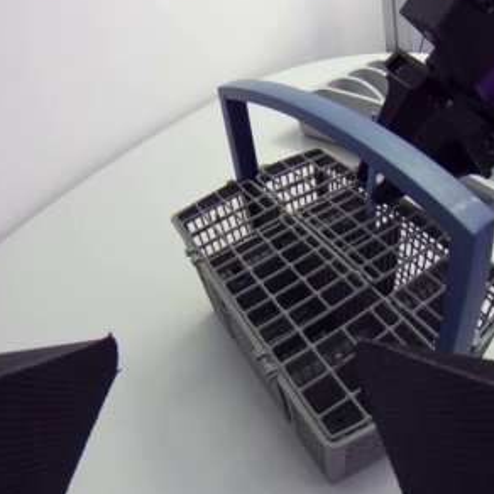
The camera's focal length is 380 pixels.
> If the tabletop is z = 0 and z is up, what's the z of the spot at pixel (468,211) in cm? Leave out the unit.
20.6
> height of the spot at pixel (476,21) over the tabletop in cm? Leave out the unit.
24.9
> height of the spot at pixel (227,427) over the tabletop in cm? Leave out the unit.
0.0
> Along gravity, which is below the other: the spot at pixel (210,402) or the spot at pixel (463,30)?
spot at pixel (210,402)
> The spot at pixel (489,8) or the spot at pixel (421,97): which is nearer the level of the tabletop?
spot at pixel (421,97)
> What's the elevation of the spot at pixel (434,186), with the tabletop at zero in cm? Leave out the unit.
20.9
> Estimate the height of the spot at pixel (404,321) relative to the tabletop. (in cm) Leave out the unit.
11.7
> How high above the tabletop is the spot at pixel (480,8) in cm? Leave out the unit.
25.6
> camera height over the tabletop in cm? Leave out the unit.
29.2
